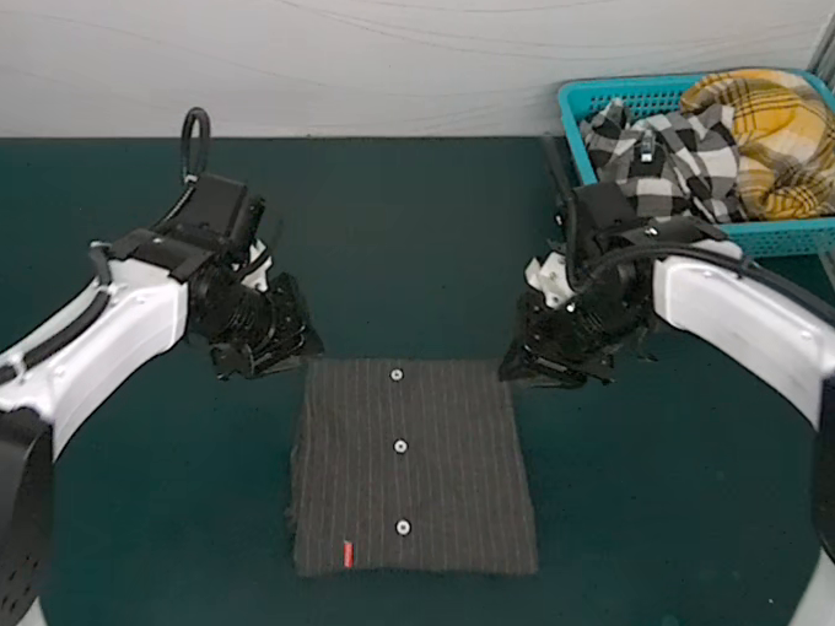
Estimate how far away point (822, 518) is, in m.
0.539
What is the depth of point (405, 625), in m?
0.838
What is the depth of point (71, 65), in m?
1.168
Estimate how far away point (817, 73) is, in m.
1.177
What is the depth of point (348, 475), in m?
0.898
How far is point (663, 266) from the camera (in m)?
0.665
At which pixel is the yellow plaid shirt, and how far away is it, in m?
(786, 131), 1.084 m
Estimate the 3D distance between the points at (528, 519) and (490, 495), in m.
0.042
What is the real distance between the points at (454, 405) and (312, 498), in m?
0.186
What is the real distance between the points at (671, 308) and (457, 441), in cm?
32.8
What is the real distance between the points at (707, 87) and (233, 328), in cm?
74.5
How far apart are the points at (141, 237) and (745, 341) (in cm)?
43.8
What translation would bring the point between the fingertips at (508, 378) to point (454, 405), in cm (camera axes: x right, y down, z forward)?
-5.0, 3.6, 4.0
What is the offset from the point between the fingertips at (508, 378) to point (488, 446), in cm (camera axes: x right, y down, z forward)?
-2.1, 7.0, 0.4
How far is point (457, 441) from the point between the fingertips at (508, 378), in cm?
8.4
